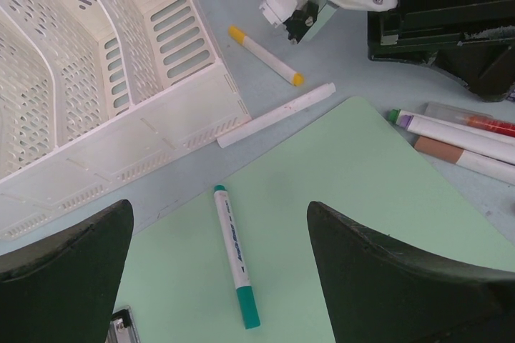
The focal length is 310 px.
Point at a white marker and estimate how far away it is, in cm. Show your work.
Pixel: (319, 93)
Edge pixels: (219, 143), (334, 86)
Apparent size = sqrt((334 - 219)^2 + (143 - 86)^2) = 128 px
True size: about 12.1 cm
Depth = focal length * true size / apparent size = 310 * 12.1 / 128 = 29.3 cm
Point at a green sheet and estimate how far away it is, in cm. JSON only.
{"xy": [347, 164], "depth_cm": 26.1}
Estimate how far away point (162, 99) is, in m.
0.25
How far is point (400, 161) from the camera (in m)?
0.25
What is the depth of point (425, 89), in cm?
26.3
